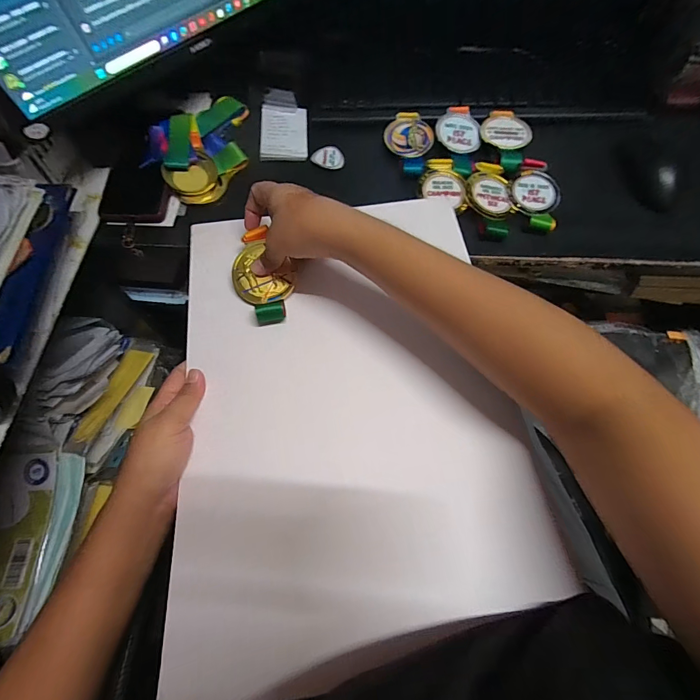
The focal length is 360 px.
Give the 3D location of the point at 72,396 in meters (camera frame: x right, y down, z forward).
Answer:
(-0.367, 0.062, 0.477)

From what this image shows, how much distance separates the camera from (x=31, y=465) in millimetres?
471

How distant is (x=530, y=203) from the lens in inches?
16.58

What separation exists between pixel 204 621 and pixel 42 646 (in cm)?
9.9

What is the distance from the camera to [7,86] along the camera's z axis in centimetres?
33.6

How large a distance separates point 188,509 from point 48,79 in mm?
431

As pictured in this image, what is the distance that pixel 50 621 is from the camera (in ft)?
0.786

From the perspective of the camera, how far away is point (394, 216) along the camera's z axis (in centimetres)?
42.6

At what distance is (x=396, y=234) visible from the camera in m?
0.281

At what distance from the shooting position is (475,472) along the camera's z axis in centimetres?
29.4

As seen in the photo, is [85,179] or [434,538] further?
[85,179]

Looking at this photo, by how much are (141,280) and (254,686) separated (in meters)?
0.486

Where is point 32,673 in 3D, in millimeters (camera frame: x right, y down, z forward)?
(-199, 203, 226)

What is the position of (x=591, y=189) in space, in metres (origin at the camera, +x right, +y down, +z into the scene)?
(0.327, -0.218, 0.489)

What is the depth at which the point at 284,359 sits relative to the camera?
0.345 metres

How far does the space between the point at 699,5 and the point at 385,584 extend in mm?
791

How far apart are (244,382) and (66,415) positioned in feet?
1.158

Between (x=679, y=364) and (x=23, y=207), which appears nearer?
(x=23, y=207)

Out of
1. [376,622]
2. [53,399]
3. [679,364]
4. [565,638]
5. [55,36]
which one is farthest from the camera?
[679,364]

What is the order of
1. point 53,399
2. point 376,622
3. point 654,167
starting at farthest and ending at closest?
point 53,399 > point 654,167 > point 376,622

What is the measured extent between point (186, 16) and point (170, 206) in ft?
0.674

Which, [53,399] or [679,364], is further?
[679,364]

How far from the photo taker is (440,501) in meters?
0.292
